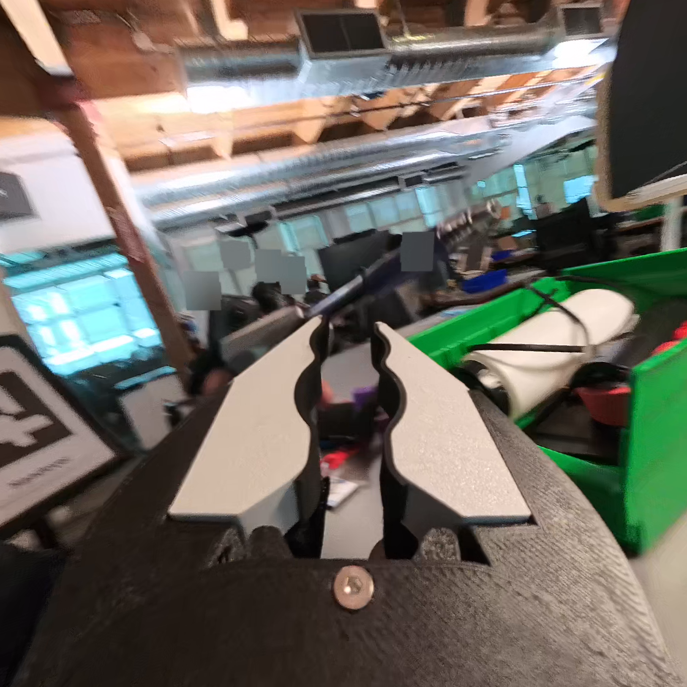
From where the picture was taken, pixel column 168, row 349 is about 2.9 meters away.
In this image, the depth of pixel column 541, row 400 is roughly 0.3 meters.
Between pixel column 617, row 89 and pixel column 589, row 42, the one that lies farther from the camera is pixel column 589, row 42.
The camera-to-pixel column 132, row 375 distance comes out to 4.3 meters.
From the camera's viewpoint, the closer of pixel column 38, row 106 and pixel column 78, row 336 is pixel column 38, row 106.
